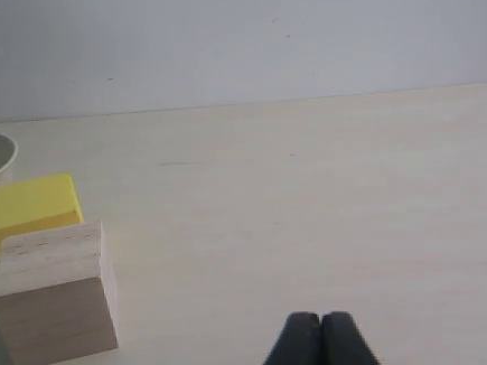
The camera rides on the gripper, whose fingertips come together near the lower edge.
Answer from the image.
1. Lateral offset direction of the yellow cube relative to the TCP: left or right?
left
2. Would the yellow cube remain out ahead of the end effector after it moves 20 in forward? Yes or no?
no
